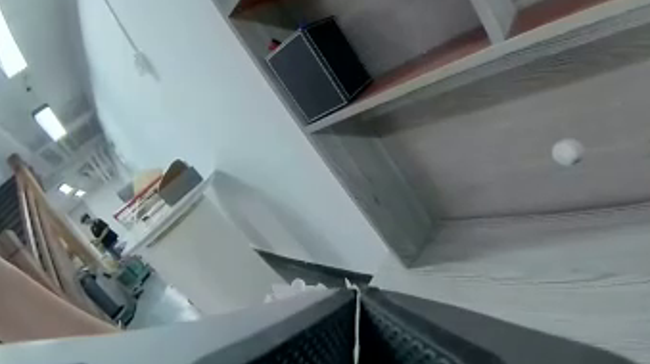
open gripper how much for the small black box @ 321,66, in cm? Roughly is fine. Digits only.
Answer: 11
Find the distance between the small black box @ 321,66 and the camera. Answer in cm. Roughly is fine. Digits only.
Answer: 36
